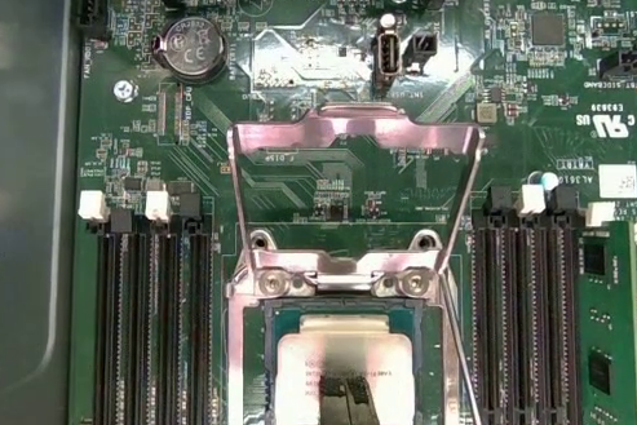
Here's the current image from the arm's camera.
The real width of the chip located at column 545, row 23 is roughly 1.2 centimetres.
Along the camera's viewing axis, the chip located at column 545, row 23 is 17.7 centimetres out.
